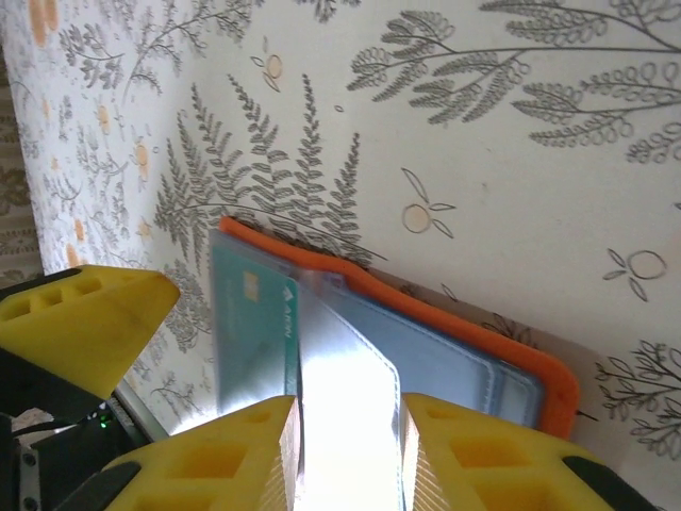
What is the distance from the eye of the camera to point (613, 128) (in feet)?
0.253

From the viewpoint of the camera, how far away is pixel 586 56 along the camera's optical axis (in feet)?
0.255

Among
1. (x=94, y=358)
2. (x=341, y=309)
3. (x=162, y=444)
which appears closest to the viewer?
(x=162, y=444)

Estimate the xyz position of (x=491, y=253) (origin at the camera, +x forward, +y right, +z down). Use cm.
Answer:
(9.9, 3.5, 0.0)

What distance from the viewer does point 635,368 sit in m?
0.082

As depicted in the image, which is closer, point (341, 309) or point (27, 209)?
point (341, 309)

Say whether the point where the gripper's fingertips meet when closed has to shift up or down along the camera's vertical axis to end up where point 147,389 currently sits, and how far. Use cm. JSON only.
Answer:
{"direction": "down", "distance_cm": 6.4}

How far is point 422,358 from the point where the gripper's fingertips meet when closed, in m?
0.029

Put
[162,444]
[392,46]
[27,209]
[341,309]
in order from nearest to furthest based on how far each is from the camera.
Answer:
[162,444], [392,46], [341,309], [27,209]

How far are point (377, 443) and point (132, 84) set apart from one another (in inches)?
8.39

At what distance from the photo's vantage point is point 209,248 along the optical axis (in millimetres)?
195

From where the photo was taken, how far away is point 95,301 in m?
0.156

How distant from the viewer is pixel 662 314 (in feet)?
0.255

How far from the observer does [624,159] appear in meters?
0.077

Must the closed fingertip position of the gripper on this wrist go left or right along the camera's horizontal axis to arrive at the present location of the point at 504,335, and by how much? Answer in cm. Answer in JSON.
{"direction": "right", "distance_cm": 3.8}

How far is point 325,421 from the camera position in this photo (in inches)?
5.89

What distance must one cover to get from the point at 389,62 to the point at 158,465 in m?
0.102

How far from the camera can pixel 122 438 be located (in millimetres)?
349

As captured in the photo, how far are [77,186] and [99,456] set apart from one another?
8.54 inches

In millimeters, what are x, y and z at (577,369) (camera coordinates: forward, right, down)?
(90, 51, 25)

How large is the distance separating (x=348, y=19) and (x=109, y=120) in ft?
0.659

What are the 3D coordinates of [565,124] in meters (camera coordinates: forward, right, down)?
(0.083, 0.044, -0.026)

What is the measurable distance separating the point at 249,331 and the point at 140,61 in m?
0.147

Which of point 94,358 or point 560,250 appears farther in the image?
point 94,358

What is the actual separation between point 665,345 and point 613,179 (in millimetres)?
33

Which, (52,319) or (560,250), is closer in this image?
(560,250)

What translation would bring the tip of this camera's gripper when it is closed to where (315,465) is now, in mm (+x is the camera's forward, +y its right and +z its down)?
(68, -12, 47)
